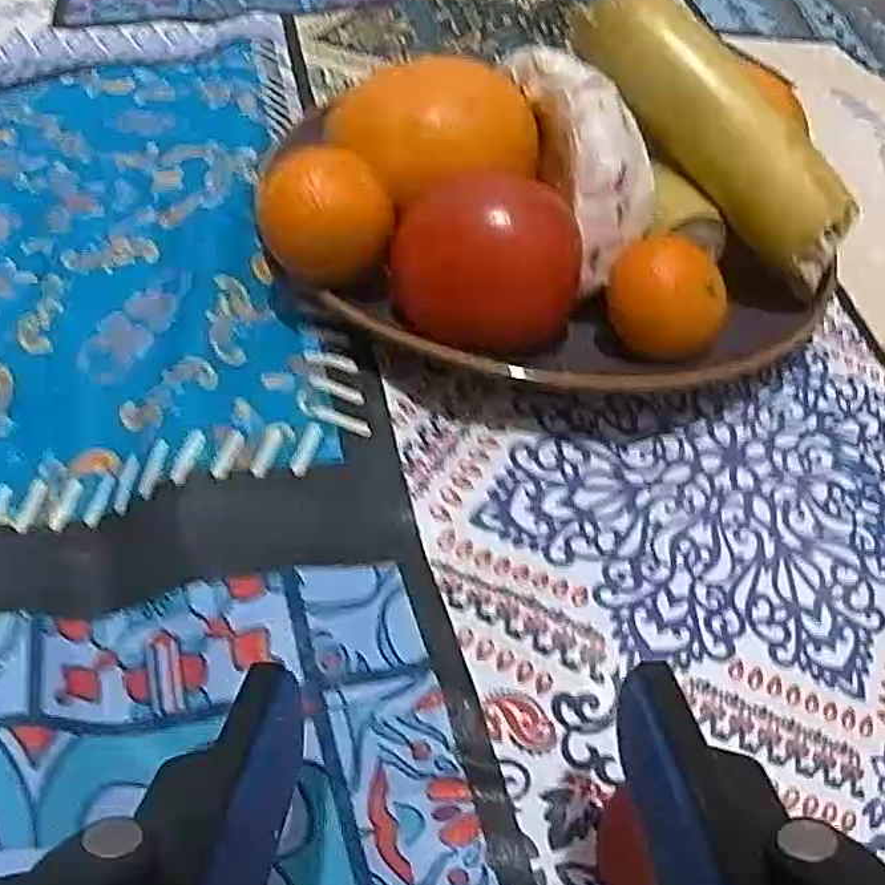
> The brown plate near (768, 323) is the target. Which way does the red tomato near (488, 251) have to move in the image to reach it, right or left?
right
> Does the red tomato near (488, 251) have a width smaller than 1.2 in? Write 1 for yes and 0 for no.
0
